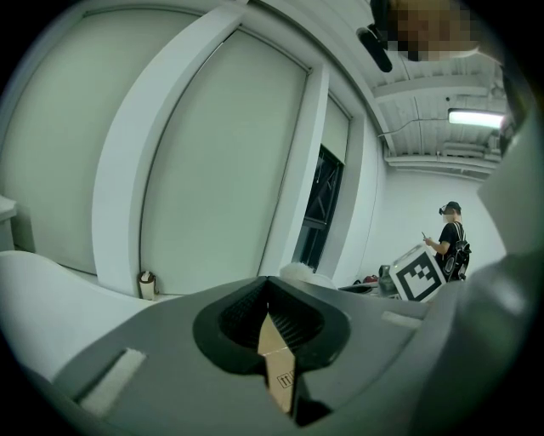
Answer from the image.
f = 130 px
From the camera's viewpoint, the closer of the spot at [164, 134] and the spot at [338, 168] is the spot at [164, 134].
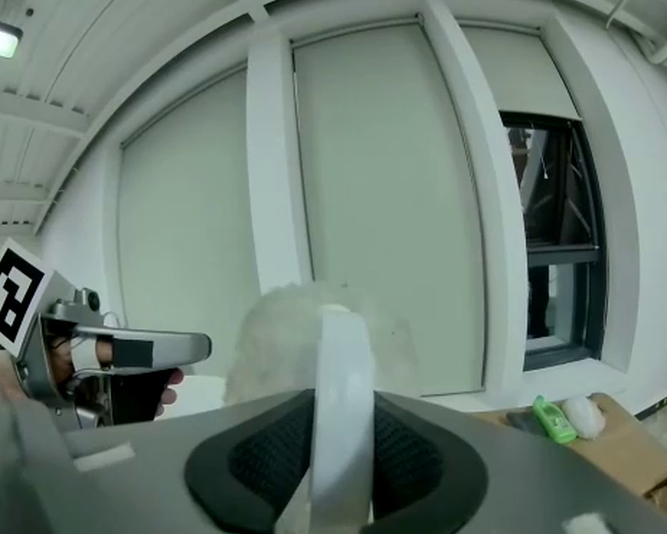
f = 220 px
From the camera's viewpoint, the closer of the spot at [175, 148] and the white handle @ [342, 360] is the white handle @ [342, 360].
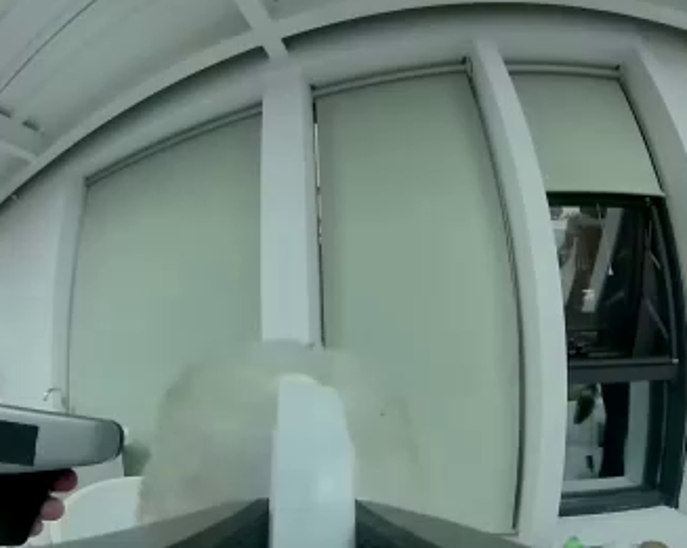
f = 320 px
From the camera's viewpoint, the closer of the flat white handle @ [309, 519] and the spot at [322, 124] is the flat white handle @ [309, 519].
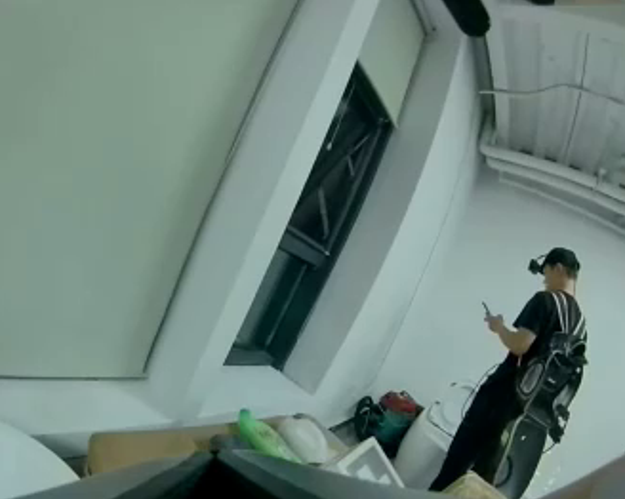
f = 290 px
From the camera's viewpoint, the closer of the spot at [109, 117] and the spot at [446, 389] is the spot at [109, 117].
